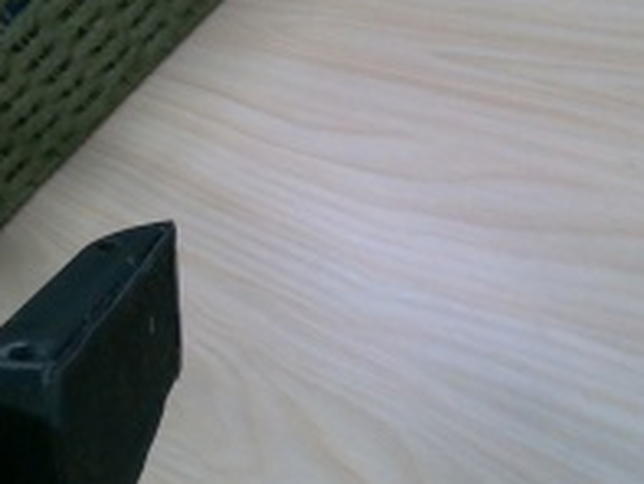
At what distance from the camera does pixel x=207, y=466 appear? No need to be exact. Tell me briefly.
The picture puts pixel x=207, y=466 at a depth of 24 centimetres.
What distance is pixel x=44, y=178 from the camera at? No need to be exact. Answer in a sentence.
In this image, the depth of pixel x=44, y=178 is roughly 36 centimetres.
What depth would a depth sensor at the camera report for pixel x=557, y=403? No need to be exact. Answer in a sentence.
In this image, the depth of pixel x=557, y=403 is roughly 21 centimetres.
What's the depth to pixel x=259, y=322? No need to be exact. Answer in a sentence.
Relative to the camera, pixel x=259, y=322 sits at a depth of 27 centimetres.
What's the range from the camera to pixel x=67, y=135? No need to be exact. Tell me briefly.
The distance between the lens and pixel x=67, y=135 is 36 centimetres.
